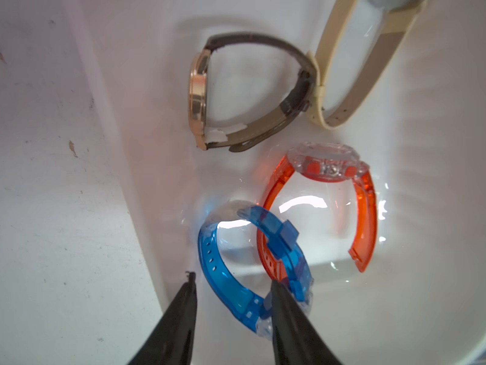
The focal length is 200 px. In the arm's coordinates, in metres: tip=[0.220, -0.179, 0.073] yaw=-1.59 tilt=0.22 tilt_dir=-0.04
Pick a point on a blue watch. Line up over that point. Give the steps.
Blue watch: at (282, 247)
Spot straight below the gripper: (231, 228)
Offset right in the picture: about 0.030 m
Offset up in the picture: about 0.009 m (measured in the arm's xy plane; from this camera angle, the point appears below the landing spot)
Picture right, in the arm's axes = (cos(yaw), sin(yaw)) = (cos(-1.59), sin(-1.59)) = (-0.019, -1.000)
Picture up, in the arm's axes = (-sin(yaw), cos(yaw)) = (1.000, -0.019)
Move = offset right * picture right + offset up * picture up = 0.030 * (-0.019, -1.000) + 0.009 * (1.000, -0.019) = (0.008, -0.030) m
Goal = tip + move = (0.220, -0.179) + (0.008, -0.030) = (0.228, -0.209) m
Length of the move = sqrt(0.008^2 + (-0.030)^2) = 0.031 m
Lined up before moving (within 0.02 m)? 0.031 >= 0.02, so no
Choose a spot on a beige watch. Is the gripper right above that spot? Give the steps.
Beige watch: at (400, 17)
Spot straight below the gripper: (231, 228)
Offset right in the picture: about 0.090 m
Offset up in the picture: about 0.125 m
Picture right, in the arm's axes = (cos(yaw), sin(yaw)) = (cos(-1.59), sin(-1.59)) = (-0.019, -1.000)
Picture up, in the arm's axes = (-sin(yaw), cos(yaw)) = (1.000, -0.019)
Move = offset right * picture right + offset up * picture up = 0.090 * (-0.019, -1.000) + 0.125 * (1.000, -0.019) = (0.123, -0.092) m
Goal = tip + move = (0.220, -0.179) + (0.123, -0.092) = (0.343, -0.271) m
Length of the move = sqrt(0.123^2 + (-0.092)^2) = 0.154 m
Lined up (within 0.02 m)? 0.154 >= 0.02, so no
